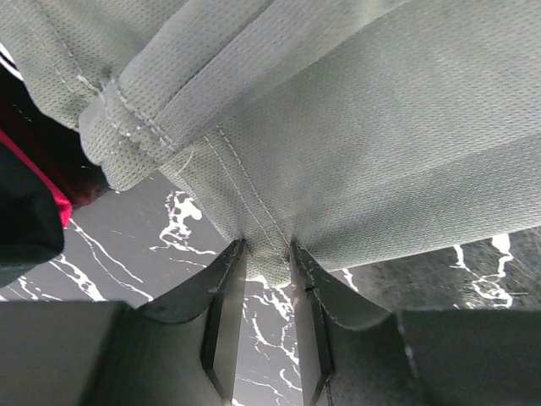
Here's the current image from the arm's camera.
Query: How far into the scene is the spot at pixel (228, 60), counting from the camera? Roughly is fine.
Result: About 10 cm.
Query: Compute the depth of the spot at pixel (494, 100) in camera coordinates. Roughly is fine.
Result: About 10 cm.
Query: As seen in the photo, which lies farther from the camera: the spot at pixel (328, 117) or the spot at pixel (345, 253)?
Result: The spot at pixel (345, 253).
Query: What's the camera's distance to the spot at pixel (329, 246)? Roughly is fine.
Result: About 14 cm.
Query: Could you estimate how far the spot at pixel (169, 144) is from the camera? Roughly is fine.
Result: About 11 cm.
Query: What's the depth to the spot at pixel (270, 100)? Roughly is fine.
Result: About 12 cm.
